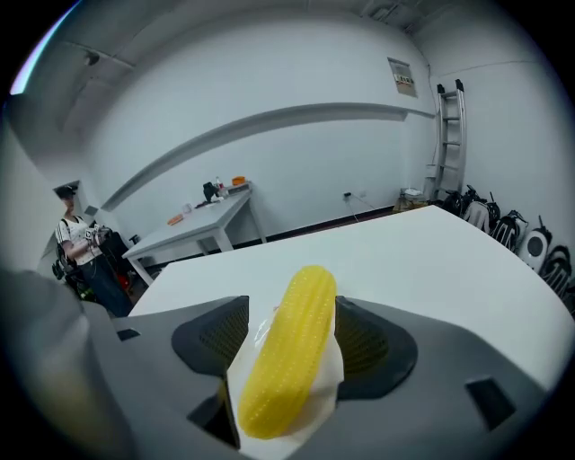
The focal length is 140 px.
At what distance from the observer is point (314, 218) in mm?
1795

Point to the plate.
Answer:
(334, 382)

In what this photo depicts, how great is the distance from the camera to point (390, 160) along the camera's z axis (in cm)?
147.4

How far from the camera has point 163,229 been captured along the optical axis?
0.91 meters

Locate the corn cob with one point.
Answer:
[287,359]

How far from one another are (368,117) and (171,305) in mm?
2178

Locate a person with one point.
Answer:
[76, 247]

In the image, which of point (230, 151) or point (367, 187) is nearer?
point (230, 151)

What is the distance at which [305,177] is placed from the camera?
1523 millimetres

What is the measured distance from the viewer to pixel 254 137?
126.6 centimetres

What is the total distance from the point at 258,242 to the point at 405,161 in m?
2.45

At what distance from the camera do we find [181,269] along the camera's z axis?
306 mm

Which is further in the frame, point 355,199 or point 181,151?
point 355,199

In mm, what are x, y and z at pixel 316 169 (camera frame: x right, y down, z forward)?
(333, -710, 1489)

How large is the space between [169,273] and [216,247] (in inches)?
65.32

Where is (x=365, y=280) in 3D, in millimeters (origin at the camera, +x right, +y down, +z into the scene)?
(110, 72, 172)

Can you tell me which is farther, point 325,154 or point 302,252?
point 325,154

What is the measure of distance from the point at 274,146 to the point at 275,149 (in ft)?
0.10

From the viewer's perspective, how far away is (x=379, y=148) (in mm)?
1396

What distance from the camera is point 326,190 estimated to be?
63.95 inches
